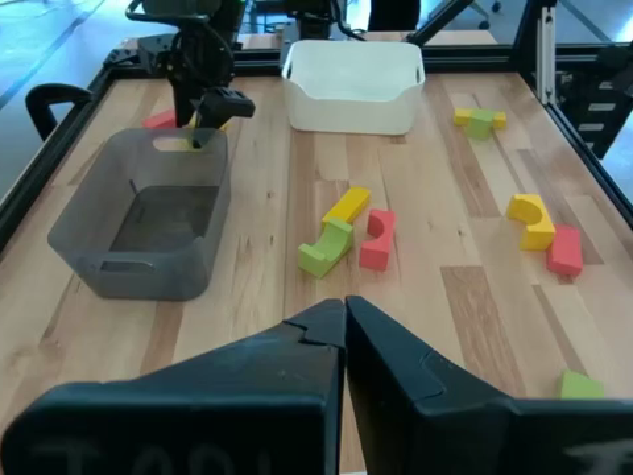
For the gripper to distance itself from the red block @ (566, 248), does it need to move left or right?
left
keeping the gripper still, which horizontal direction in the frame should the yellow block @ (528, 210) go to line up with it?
left
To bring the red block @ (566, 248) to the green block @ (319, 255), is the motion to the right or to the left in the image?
left
